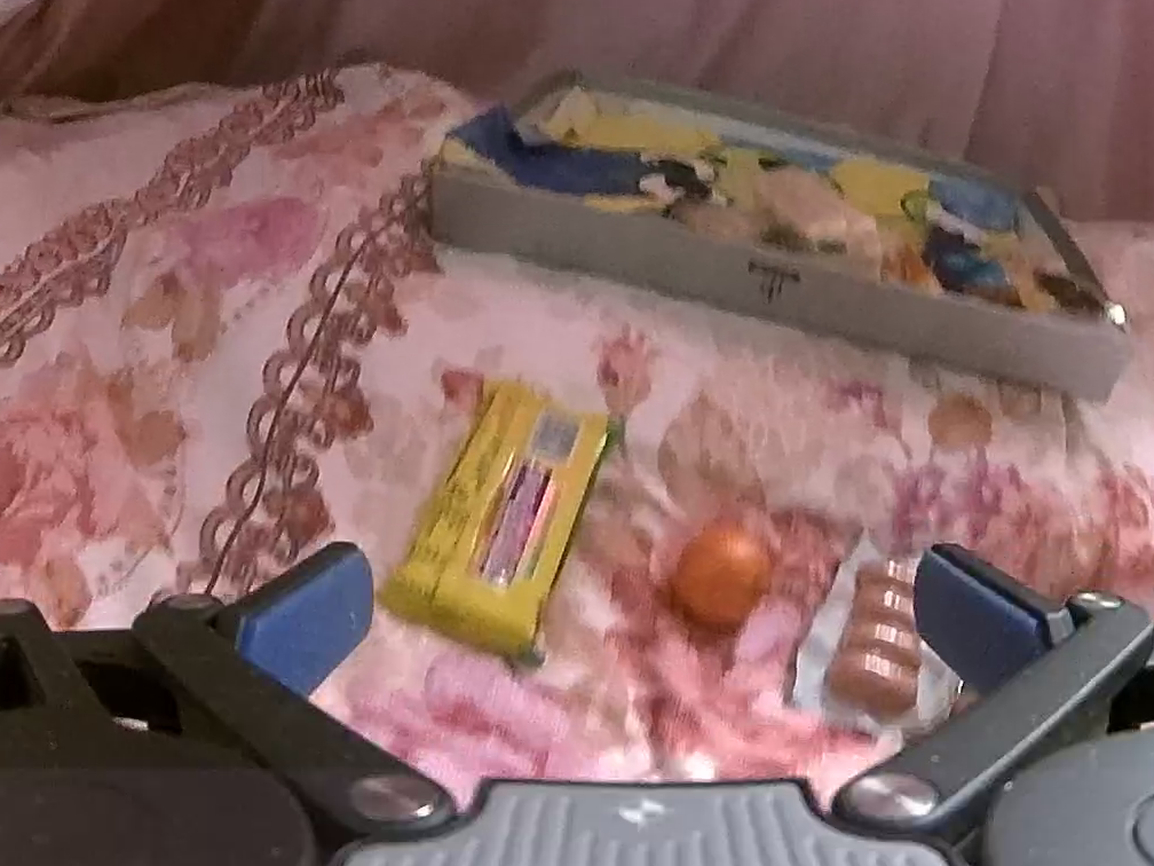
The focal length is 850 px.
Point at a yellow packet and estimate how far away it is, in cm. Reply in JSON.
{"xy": [495, 529], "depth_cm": 29.0}
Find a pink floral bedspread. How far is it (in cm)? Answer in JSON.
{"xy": [68, 359], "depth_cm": 30.2}
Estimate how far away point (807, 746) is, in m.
0.263
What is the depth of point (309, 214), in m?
0.373
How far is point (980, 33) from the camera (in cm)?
63.9
